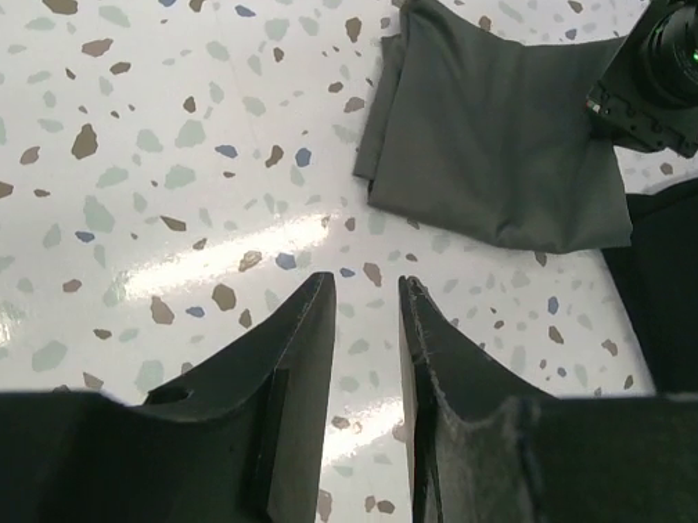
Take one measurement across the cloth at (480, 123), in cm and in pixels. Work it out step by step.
Real span ≈ 19.9 cm
Edge pixels: (374, 98), (614, 155)
Span in the image = √((614 - 374)² + (155 - 98)²) = 247 px
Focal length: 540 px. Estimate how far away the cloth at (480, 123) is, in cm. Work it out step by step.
Depth = focal length × real span / span in the image = 540 × 19.9 / 247 = 43.5 cm
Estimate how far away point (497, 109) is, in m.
0.463
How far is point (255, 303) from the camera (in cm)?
37.6
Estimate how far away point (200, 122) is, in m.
0.390
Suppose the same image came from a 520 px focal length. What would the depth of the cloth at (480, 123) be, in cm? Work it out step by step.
Depth = focal length × real span / span in the image = 520 × 19.9 / 247 = 41.9 cm
